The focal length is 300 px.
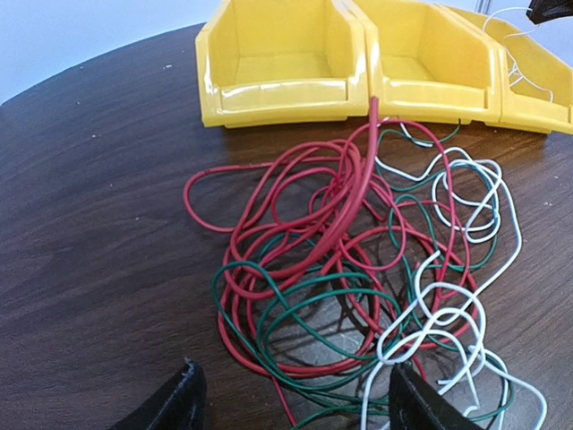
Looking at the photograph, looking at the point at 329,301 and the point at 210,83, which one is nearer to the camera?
the point at 329,301

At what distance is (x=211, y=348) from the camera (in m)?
0.140

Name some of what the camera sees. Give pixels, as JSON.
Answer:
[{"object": "cables", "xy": [340, 260]}]

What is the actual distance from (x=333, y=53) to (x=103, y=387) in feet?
1.044

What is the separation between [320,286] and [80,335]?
0.478 ft

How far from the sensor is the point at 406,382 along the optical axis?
78 mm

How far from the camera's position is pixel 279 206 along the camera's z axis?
191 mm

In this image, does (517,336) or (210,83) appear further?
(210,83)

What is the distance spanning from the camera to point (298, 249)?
0.565 feet

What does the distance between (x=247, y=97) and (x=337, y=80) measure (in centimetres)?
6.6

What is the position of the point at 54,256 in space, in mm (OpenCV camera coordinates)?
(-173, 24, 171)

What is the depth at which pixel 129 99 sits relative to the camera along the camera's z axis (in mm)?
286

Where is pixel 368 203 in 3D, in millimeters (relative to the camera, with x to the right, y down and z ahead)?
(48, -13, 189)

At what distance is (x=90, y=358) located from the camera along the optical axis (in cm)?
13.2

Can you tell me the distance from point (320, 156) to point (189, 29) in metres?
0.398

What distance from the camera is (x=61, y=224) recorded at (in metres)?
0.187

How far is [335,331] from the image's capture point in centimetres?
14.4

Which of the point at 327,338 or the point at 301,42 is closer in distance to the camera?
the point at 327,338
